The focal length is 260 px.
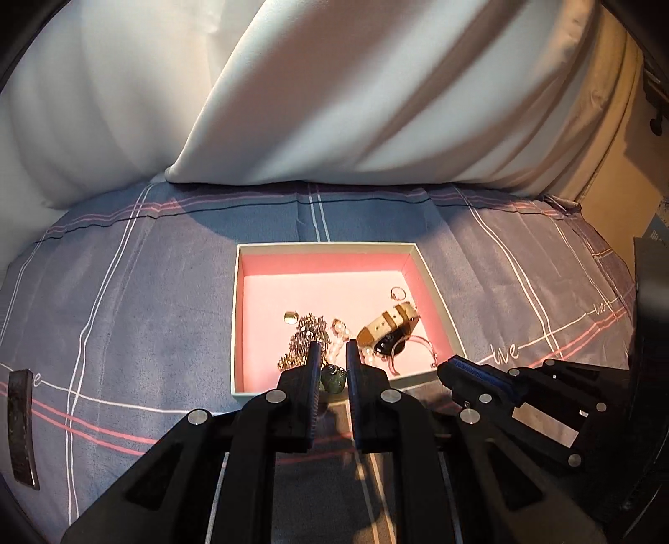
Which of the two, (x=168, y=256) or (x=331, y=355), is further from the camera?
(x=168, y=256)

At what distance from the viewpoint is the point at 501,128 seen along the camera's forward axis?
29.8 cm

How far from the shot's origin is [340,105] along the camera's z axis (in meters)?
0.226

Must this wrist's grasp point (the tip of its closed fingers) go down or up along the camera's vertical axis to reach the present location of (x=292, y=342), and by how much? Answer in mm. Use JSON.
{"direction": "down", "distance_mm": 24}

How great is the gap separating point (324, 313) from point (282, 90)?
0.228 meters

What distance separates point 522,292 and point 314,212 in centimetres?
35.1

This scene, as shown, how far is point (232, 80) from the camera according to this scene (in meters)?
0.147

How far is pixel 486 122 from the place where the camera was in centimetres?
26.9

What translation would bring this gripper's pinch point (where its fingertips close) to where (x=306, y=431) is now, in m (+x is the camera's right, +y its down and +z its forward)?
(-0.008, 0.011, -0.062)

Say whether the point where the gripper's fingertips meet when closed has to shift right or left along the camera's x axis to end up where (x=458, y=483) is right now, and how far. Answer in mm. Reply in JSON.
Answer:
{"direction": "right", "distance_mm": 37}

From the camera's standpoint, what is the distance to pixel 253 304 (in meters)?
0.265

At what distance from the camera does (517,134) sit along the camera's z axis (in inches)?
12.64

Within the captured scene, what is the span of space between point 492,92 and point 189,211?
482 millimetres

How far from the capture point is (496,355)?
24.7 centimetres

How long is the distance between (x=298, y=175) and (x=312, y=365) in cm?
29.3

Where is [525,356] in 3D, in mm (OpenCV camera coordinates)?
(252, 97, 257)

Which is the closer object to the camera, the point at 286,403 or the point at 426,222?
the point at 286,403

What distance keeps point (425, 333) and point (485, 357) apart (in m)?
0.078

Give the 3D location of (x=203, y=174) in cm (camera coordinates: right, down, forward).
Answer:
(-18.4, -15.2, 30.8)

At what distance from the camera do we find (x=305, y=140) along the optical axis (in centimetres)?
26.7

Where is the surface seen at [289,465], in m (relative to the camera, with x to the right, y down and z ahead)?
(-0.036, 0.150, 0.170)

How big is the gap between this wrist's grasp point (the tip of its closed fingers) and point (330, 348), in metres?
0.119

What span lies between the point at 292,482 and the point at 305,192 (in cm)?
38.9

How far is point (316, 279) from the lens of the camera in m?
0.298

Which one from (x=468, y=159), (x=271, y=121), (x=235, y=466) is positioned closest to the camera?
(x=235, y=466)

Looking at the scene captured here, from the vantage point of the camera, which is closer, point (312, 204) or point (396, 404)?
point (396, 404)

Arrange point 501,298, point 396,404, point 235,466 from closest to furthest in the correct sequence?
point 235,466 < point 396,404 < point 501,298
